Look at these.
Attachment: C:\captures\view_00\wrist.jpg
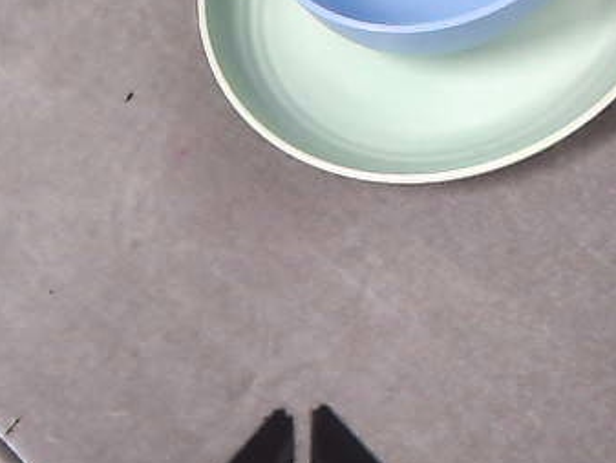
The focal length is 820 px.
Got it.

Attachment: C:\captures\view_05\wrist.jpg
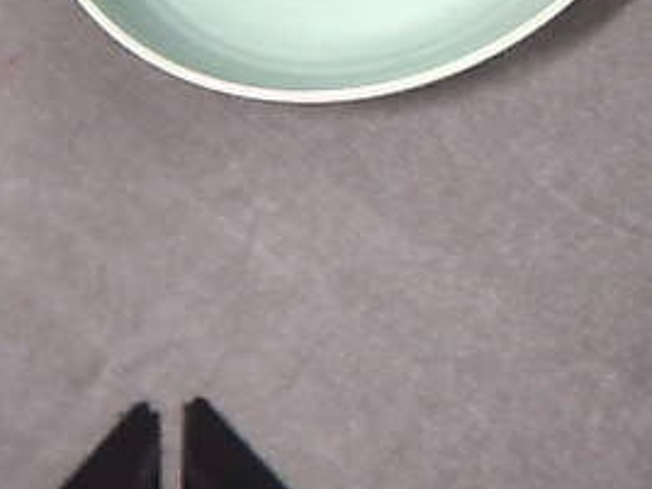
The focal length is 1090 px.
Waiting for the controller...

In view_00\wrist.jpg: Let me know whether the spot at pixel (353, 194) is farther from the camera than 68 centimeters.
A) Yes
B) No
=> B
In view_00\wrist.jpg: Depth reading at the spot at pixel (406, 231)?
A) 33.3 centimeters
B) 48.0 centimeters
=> A
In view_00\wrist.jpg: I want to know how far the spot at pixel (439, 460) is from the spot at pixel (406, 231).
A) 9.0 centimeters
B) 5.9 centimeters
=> A
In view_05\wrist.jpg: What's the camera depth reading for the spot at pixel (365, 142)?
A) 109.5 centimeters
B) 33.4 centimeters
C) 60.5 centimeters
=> B
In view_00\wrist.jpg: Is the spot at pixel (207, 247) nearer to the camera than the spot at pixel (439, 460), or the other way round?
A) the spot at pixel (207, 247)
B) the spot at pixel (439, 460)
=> B
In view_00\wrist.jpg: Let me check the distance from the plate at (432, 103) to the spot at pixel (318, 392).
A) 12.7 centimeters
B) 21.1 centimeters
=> A
